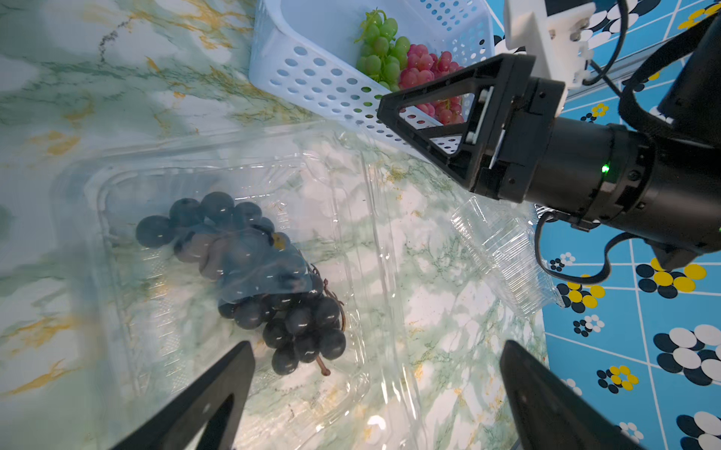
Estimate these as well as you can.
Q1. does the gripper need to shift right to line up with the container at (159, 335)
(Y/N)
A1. N

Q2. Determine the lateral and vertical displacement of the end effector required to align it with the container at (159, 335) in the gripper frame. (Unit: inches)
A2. 5.3 in to the left, then 1.9 in down

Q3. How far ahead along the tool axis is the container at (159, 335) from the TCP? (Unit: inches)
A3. 1.9 in

